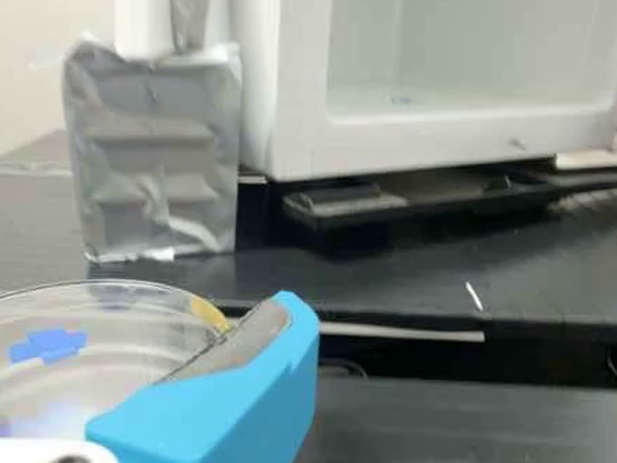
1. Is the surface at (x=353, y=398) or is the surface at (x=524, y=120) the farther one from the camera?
The surface at (x=524, y=120).
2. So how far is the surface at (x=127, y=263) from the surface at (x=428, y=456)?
21.6cm.
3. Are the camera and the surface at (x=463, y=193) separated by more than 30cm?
Yes.
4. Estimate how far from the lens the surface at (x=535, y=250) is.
37.5cm.
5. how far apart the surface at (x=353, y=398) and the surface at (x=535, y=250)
21.2cm.
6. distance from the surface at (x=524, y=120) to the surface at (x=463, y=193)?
7.7cm.
